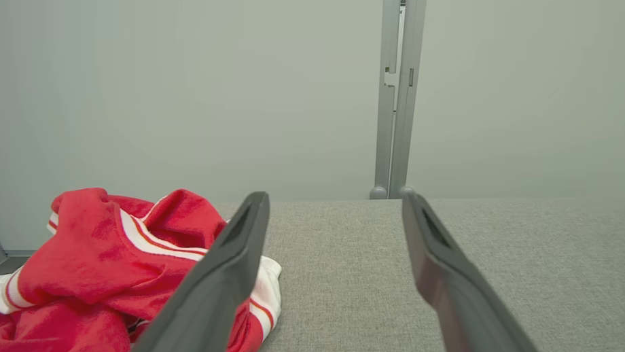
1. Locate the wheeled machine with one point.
I don't see a wheeled machine.
